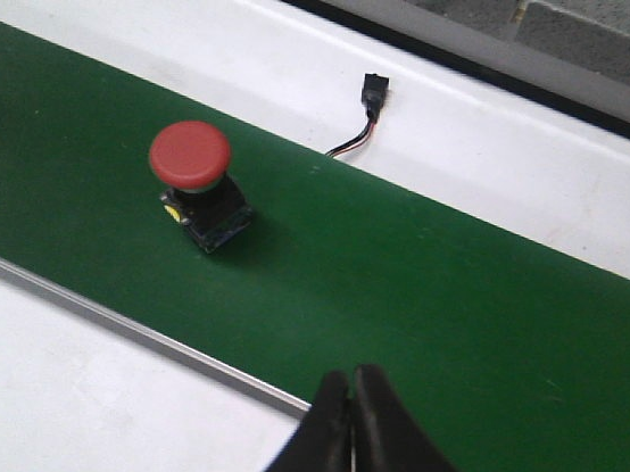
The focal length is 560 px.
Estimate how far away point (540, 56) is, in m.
0.446
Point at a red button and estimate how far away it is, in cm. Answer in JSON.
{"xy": [189, 152], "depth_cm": 26.2}
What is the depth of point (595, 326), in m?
0.323
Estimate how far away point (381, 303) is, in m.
0.321
